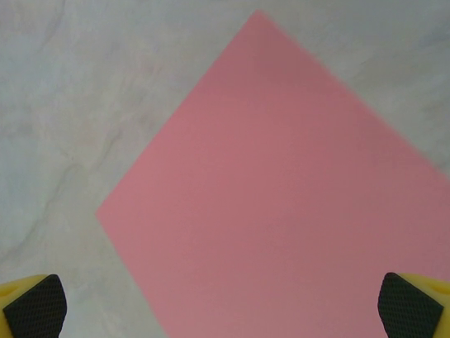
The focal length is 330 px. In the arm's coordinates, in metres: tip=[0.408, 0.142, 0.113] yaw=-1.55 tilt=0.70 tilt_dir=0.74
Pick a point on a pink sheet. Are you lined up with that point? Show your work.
Pink sheet: pixel (263, 216)
Spot straight below the gripper: (308, 237)
Gap right in the image: about -0.026 m
Gap up in the image: about 0.012 m
Image right, in the arm's axes = (cos(yaw), sin(yaw)) = (cos(-1.55), sin(-1.55)) = (0.021, -1.000)
Image up, in the arm's axes = (-sin(yaw), cos(yaw)) = (1.000, 0.021)
Move = gap right * image right + gap up * image up = -0.026 * (0.021, -1.000) + 0.012 * (1.000, 0.021) = (0.011, 0.026) m
New position = tip + move = (0.408, 0.142) + (0.011, 0.026) = (0.419, 0.168) m
Distance to move = sqrt(0.011^2 + 0.026^2) = 0.028 m
Lined up (within 0.02 m)? 0.028 >= 0.02, so no
